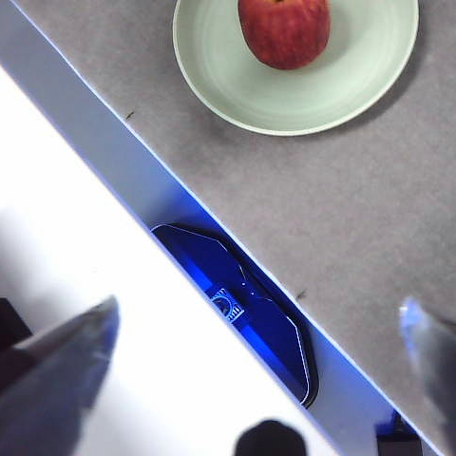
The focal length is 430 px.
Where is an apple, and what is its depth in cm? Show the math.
Position in the image: (284, 28)
Endpoints: (243, 35), (329, 35)
Size in the image = 329 - 243 = 86 px
Real size: about 6.4 cm
Depth = focal length * real size / size in the image = 430 * 6.4 / 86 = 32.0 cm
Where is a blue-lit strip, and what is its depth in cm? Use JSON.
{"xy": [237, 295], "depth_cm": 97.5}
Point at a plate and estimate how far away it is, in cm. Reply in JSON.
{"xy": [351, 82], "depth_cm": 35.8}
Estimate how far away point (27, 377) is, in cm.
8.6
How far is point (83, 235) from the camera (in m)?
0.370
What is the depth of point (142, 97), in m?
0.387
